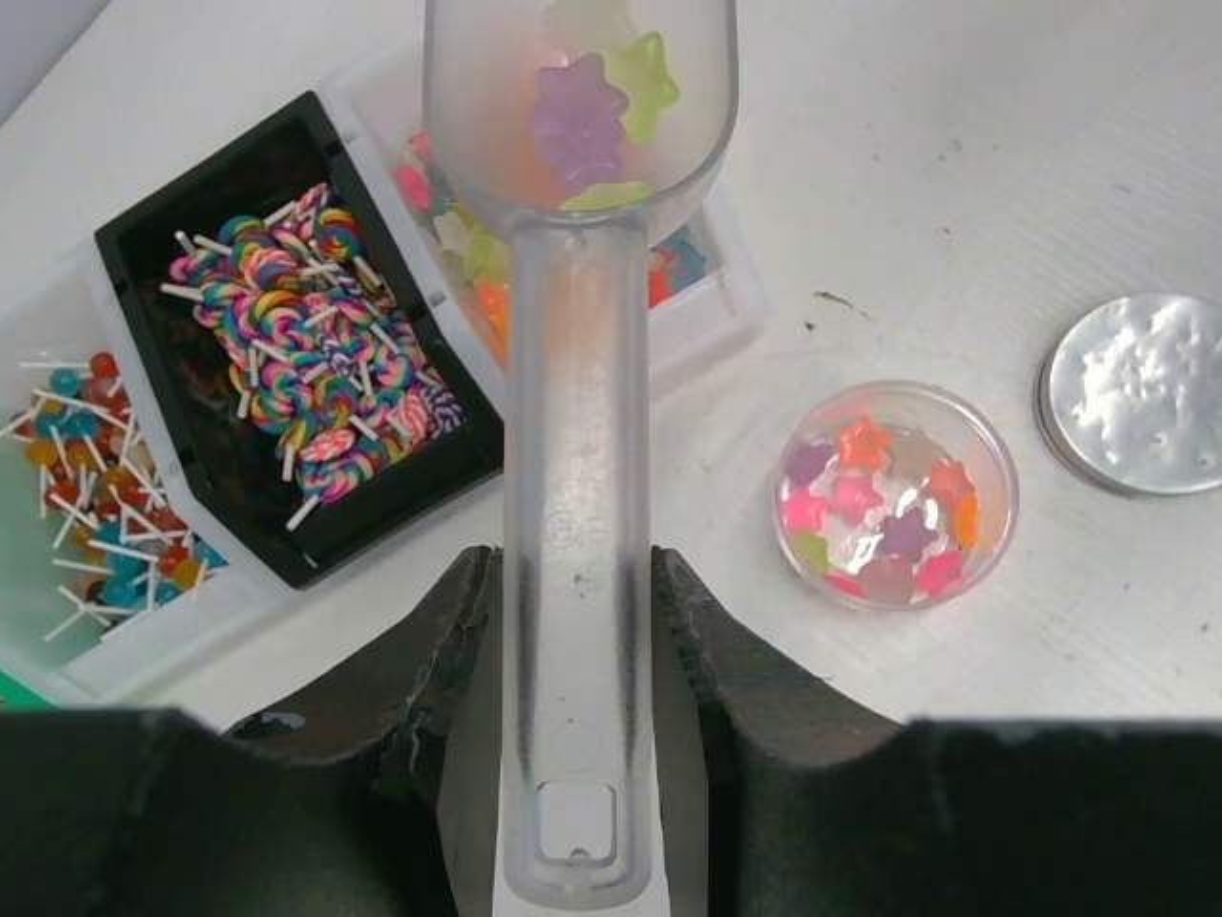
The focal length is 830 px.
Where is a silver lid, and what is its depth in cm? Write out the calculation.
Position in the image: (1161, 383)
Endpoints: (1159, 295), (1159, 493)
Size in pixels = 493 - 295 = 198 px
Real size: about 8.1 cm
Distance from the camera = focal length * real size / size in pixels = 830 * 8.1 / 198 = 34.0 cm
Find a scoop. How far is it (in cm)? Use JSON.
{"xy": [577, 86], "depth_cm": 13.9}
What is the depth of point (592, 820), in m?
0.12
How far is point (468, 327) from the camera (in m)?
0.32
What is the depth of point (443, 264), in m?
0.35
